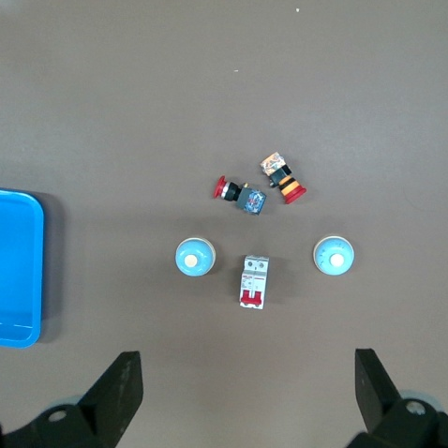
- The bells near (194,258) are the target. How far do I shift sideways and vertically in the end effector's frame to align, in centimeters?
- left: 10.4 cm / down: 3.7 cm
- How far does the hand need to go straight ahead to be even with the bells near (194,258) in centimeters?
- ~39.1 cm
